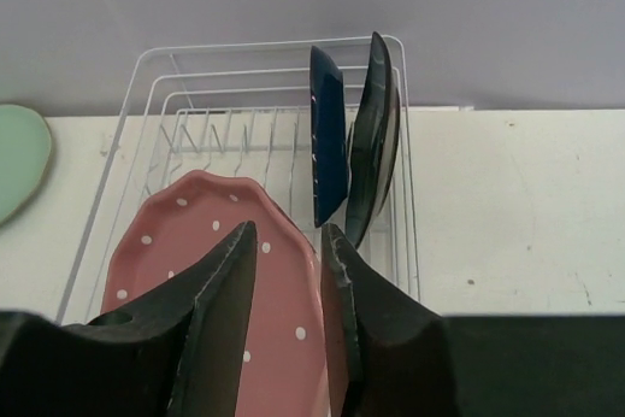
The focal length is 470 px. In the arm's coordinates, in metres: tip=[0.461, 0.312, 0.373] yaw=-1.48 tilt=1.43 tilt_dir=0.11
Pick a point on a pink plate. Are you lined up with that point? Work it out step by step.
Pink plate: at (281, 413)
Where the gripper would land if lowered straight down: (350, 388)
Error right in the picture: about -0.024 m
Error up in the picture: about -0.040 m
Picture right, in the arm's axes = (cos(yaw), sin(yaw)) = (cos(-1.48), sin(-1.48)) = (0.091, -0.996)
Picture up, in the arm's axes = (-sin(yaw), cos(yaw)) = (0.996, 0.091)
Move = error right * picture right + error up * picture up = -0.024 * (0.091, -0.996) + (-0.040) * (0.996, 0.091) = (-0.042, 0.020) m
New position = tip + move = (0.461, 0.312) + (-0.042, 0.020) = (0.419, 0.332) m
Distance to move = sqrt((-0.042)^2 + 0.020^2) = 0.047 m
Lined up (within 0.02 m)? 0.047 >= 0.02, so no
